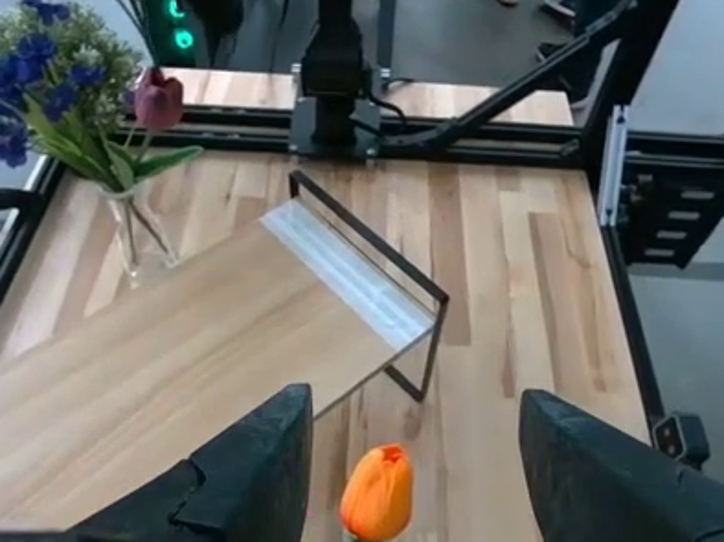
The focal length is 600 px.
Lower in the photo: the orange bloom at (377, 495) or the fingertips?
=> the orange bloom at (377, 495)
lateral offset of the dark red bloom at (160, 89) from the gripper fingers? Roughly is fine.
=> left 16 centimeters
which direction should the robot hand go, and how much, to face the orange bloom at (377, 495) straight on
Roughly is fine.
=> left 1 centimeter, then down 11 centimeters
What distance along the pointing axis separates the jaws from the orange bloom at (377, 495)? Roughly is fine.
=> 13 centimeters
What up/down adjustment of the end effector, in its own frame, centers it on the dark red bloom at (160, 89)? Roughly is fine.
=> up 6 centimeters
